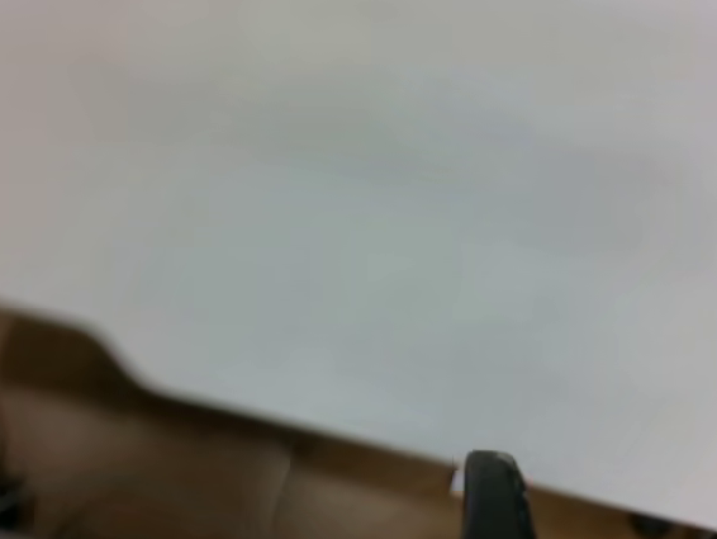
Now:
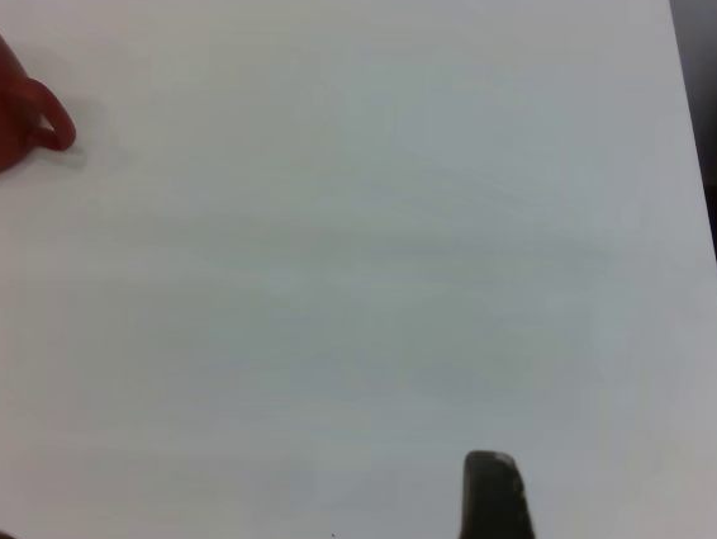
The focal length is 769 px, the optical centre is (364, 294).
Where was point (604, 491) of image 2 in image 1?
[713, 395]
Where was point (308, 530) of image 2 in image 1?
[393, 381]
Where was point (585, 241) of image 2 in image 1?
out of view
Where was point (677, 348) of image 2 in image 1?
out of view
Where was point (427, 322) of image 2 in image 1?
[555, 181]
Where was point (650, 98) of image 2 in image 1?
out of view
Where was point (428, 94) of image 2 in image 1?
out of view
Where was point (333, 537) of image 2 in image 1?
[417, 392]
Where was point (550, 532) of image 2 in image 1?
[644, 426]
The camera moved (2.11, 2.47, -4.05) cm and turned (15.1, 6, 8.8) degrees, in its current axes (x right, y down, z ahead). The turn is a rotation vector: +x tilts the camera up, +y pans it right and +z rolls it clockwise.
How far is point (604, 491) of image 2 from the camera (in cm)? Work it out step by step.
Match in image 1: (713, 395)
Lens distortion: small
Corrected for the turn = (713, 395) rotated by (-15.1, -6, -8.8) degrees = (665, 552)
Disparity in x = 665 - 604 = 61 px
Pixels from centre = 665 - 364 = 301 px
Depth = (focal length × move right - pixels from centre × move ahead) / disparity = (769 × 2.11 - 301 × (-4.05)) / 61 = (1622.59 - (-1219.05)) / 61 = 2841.64 / 61 = 46.6 cm
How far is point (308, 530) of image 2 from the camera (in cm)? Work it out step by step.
Match in image 1: (393, 381)
Lens distortion: small
Corrected for the turn = (393, 381) rotated by (-15.1, -6, -8.8) degrees = (342, 598)
Disparity in y = 598 - 530 = 68 px
Pixels from centre = 598 - 294 = 304 px
Depth = (focal length × move down - pixels from centre × move ahead) / disparity = (769 × 2.47 - 304 × (-4.05)) / 68 = (1899.43 - (-1231.2)) / 68 = 3130.63 / 68 = 46.0 cm
